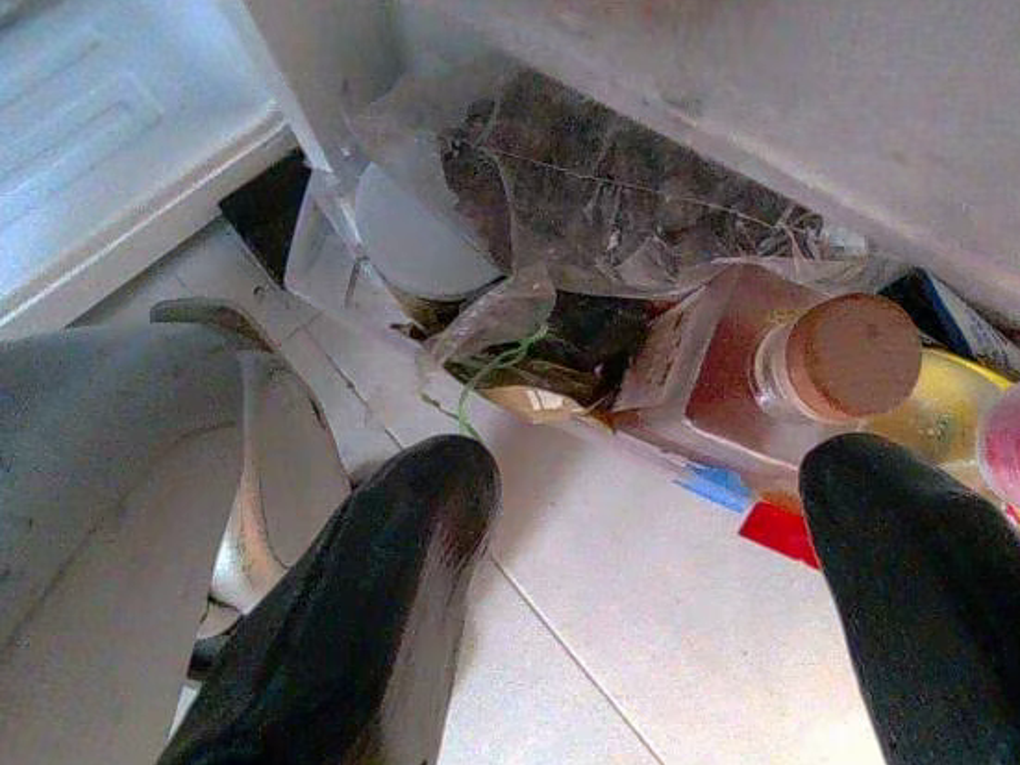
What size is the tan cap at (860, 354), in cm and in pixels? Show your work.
True size ≈ 3.4 cm
Edges: (790, 371), (919, 341)
Apparent size = √((919 - 790)² + (371 - 341)²) = 132 px
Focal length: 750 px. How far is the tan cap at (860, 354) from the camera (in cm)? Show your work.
Depth = focal length × true size / apparent size = 750 × 3.4 / 132 = 19.3 cm
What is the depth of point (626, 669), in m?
0.616
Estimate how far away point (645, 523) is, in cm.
62.8
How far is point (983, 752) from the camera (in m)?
0.061
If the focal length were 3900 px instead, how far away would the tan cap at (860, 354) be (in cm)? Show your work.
Depth = focal length × true size / apparent size = 3900 × 3.4 / 132 = 100.5 cm
